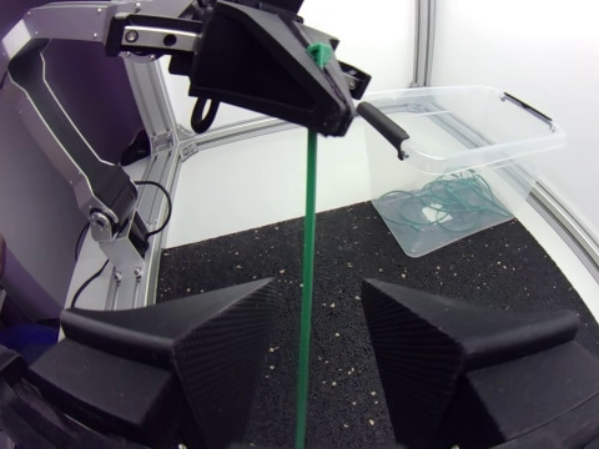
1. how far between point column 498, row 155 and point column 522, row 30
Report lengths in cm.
approximately 37.9 cm
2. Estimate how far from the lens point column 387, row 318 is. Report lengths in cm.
approximately 8.8 cm
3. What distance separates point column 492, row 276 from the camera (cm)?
approximately 32.1 cm
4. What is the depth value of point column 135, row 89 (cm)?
approximately 53.7 cm
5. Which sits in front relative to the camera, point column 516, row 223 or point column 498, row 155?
point column 498, row 155
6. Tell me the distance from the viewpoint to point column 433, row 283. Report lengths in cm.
approximately 33.3 cm
